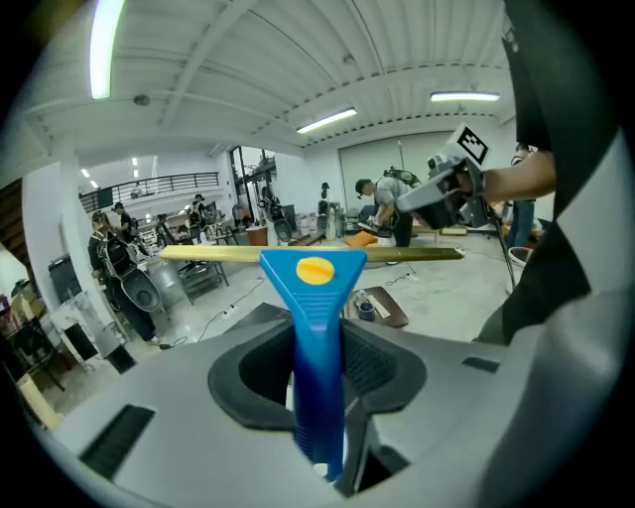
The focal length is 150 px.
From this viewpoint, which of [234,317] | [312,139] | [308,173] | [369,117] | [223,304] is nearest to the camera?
[234,317]

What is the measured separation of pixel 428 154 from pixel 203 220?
6.166 meters

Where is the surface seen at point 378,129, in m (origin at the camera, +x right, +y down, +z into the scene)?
(1.692, -3.245, 3.190)

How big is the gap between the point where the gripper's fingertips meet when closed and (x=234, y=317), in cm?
178.0

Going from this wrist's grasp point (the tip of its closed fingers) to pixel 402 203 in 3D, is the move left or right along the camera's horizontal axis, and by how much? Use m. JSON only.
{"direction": "right", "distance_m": 0.119}

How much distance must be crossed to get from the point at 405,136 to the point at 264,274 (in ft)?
15.954

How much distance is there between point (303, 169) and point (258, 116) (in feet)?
8.302

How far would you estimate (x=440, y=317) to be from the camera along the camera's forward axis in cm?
100.1

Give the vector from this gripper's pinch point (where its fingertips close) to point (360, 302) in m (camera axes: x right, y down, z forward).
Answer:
(0.260, 0.258, 0.730)

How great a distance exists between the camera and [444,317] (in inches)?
39.01

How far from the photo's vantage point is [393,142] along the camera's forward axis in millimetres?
3285

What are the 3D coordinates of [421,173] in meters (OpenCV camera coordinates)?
(2.855, -2.081, 3.279)

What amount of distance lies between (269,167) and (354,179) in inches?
135.08

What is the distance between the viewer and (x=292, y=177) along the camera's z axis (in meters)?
4.826

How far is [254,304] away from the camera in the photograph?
168.9 cm

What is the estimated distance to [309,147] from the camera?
419.1cm

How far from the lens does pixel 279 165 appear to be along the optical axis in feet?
15.914

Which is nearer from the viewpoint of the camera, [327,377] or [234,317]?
[327,377]

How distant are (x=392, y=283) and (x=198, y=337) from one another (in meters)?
2.236

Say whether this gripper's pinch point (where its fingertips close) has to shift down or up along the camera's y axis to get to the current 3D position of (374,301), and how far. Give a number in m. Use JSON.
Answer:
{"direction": "down", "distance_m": 0.262}

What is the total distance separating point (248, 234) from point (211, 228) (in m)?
1.241

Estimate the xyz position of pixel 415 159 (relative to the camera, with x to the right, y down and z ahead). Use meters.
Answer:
(2.699, -2.462, 3.232)

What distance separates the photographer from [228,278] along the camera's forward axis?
96.44 inches

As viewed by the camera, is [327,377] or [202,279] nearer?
[327,377]

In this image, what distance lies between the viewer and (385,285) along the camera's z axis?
165.9 cm

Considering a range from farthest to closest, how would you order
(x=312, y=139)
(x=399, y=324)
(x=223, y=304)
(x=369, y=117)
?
(x=312, y=139) > (x=369, y=117) > (x=223, y=304) > (x=399, y=324)

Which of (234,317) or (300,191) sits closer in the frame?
(234,317)
